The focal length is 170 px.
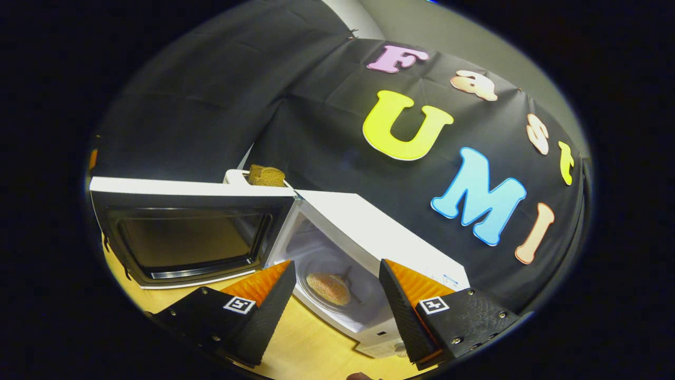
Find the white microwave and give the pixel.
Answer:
[369, 227]

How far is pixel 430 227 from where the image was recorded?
0.55 m

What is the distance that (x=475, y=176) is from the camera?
477mm

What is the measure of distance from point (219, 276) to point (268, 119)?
86.4cm

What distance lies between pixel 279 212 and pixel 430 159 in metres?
0.56

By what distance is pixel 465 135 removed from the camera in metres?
0.50

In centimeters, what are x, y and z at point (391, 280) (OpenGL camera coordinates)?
(4.0, -7.3, -10.7)

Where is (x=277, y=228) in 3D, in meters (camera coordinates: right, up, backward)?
(-0.120, -0.078, -0.315)

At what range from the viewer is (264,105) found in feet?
2.51

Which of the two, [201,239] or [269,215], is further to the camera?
[269,215]

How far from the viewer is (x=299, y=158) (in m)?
0.81

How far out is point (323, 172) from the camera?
2.498 ft

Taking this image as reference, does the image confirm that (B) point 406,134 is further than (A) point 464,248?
Yes

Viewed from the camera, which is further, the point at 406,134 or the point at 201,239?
the point at 406,134

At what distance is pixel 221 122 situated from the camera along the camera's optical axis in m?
0.76

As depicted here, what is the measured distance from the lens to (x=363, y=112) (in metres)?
0.68

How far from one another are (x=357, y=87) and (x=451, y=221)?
804 mm

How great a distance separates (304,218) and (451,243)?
54.2cm
